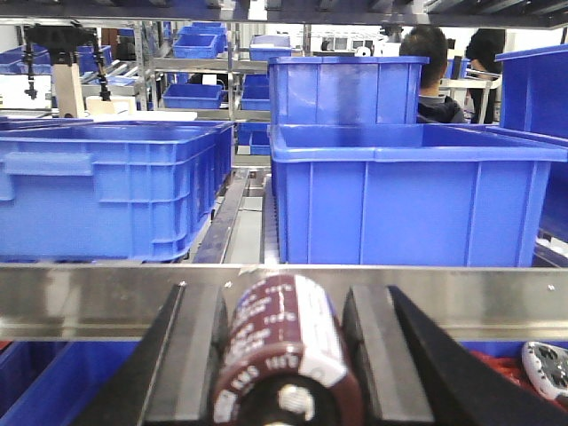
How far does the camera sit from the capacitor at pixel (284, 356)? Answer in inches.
Approx. 3.3 inches
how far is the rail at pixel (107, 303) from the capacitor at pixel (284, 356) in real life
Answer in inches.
Approx. 20.6 inches
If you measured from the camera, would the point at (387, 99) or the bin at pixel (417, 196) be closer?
The bin at pixel (417, 196)
